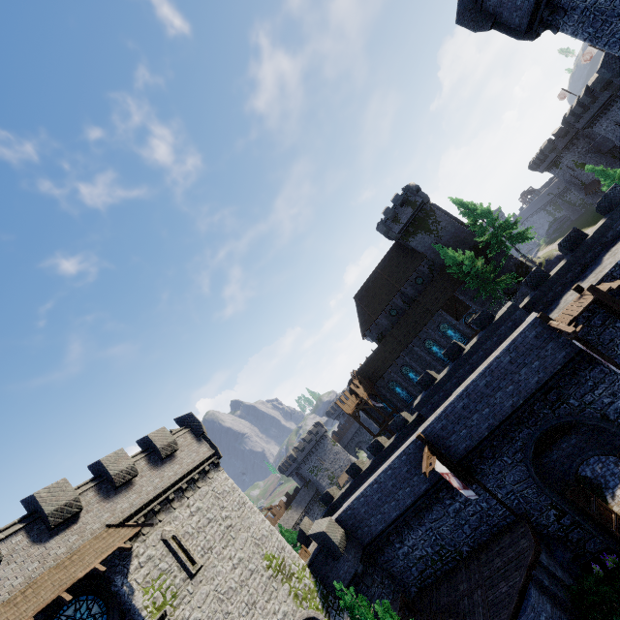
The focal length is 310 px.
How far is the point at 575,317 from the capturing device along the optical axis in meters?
15.2

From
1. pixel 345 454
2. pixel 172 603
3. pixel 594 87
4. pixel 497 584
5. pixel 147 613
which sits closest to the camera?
pixel 147 613

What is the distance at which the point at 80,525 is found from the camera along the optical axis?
575 inches

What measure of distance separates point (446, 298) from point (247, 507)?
3372 cm

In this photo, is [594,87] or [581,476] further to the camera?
[594,87]

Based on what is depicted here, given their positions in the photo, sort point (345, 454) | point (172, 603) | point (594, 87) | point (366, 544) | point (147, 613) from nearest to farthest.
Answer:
1. point (147, 613)
2. point (172, 603)
3. point (366, 544)
4. point (594, 87)
5. point (345, 454)

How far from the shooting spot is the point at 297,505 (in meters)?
62.6

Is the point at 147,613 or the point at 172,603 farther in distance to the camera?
the point at 172,603

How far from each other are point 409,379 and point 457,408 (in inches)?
1040

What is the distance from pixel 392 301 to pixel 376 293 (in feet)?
10.6

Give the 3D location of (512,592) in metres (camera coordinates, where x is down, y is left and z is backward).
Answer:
(13.74, -9.88, -15.09)

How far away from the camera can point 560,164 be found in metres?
59.8

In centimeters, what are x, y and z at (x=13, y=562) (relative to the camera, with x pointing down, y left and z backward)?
(1014, 1194, -1246)

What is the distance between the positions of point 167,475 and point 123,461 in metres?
2.71

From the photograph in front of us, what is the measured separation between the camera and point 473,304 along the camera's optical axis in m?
40.0

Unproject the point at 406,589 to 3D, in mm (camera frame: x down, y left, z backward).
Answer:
(19158, -6607, -21250)

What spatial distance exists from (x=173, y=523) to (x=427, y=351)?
35602 millimetres

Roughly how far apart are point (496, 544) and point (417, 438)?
715cm

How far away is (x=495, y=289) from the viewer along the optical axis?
119 ft

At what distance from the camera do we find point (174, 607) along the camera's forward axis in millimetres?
14469

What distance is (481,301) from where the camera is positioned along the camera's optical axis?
4000 cm

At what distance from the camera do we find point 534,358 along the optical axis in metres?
17.0

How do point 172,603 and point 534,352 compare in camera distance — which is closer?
point 172,603
